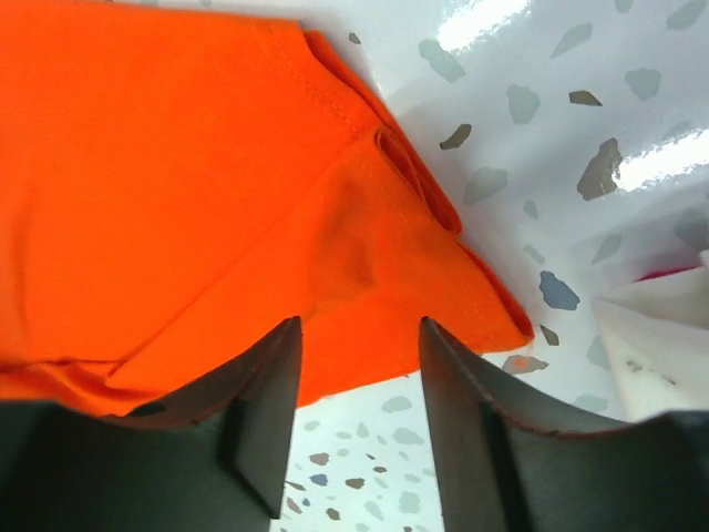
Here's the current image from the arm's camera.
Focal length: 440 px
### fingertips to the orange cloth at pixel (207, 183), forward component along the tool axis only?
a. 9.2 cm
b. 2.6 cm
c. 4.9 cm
a.

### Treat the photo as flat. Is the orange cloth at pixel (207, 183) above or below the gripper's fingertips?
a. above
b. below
a.

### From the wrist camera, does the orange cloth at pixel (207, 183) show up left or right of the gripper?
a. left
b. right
a.

